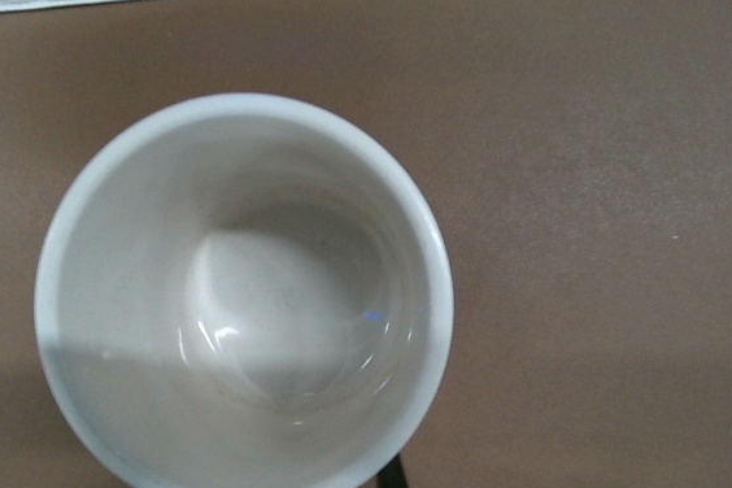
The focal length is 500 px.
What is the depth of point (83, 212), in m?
0.10
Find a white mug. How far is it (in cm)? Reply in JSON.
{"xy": [244, 288], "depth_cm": 17.4}
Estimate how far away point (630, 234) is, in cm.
18.6
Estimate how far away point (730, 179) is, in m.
0.18
